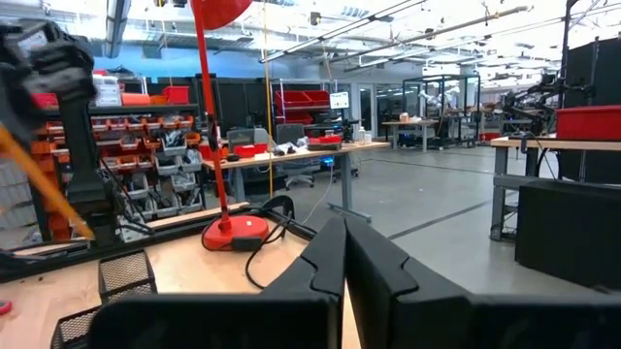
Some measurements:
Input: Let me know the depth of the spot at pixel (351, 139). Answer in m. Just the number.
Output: 3.07
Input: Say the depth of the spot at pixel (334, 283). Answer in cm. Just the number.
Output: 6
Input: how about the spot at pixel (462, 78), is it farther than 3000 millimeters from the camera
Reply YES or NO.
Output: YES
